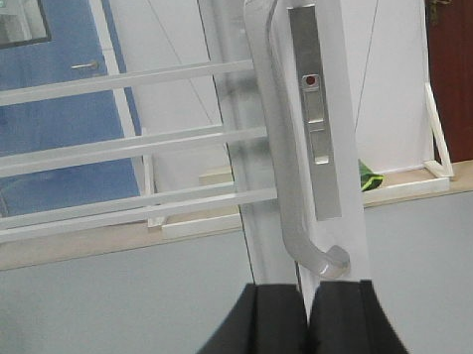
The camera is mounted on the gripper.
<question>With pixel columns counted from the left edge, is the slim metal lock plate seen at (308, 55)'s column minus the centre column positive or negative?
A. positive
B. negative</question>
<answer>A.</answer>
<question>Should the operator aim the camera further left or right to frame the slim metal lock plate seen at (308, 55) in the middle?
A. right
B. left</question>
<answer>A.</answer>
